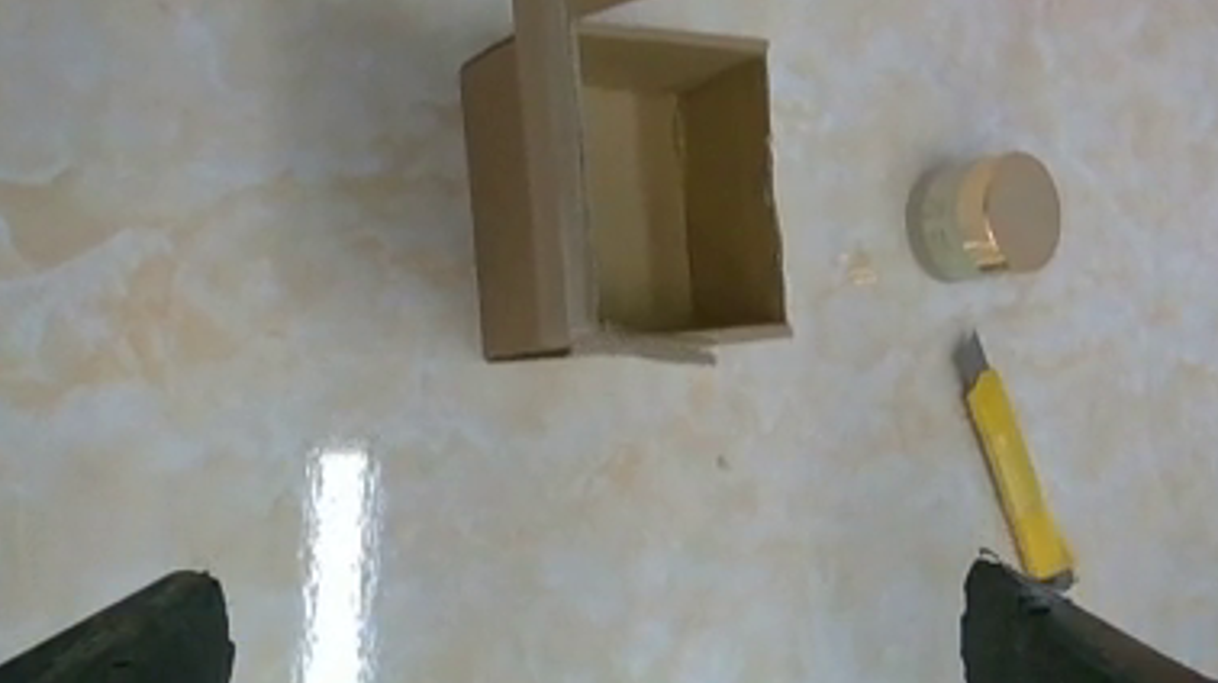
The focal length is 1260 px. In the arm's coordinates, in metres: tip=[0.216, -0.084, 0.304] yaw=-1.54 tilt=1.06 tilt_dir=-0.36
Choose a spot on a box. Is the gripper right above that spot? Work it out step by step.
Box: pixel (623, 211)
Spot straight below the gripper: (71, 554)
Error right in the picture ≈ 0.206 m
Error up in the picture ≈ 0.134 m
Picture right, in the arm's axes = (cos(yaw), sin(yaw)) = (cos(-1.54), sin(-1.54)) = (0.031, -1.000)
Picture up, in the arm's axes = (-sin(yaw), cos(yaw)) = (1.000, 0.031)
Move = error right × picture right + error up × picture up = 0.206 × (0.031, -1.000) + 0.134 × (1.000, 0.031) = (0.140, -0.202) m
New position = tip + move = (0.216, -0.084) + (0.140, -0.202) = (0.356, -0.286) m
Distance to move = √(0.140² + (-0.202)²) = 0.246 m
Lined up (within 0.02 m)? 0.246 ≥ 0.02, so no
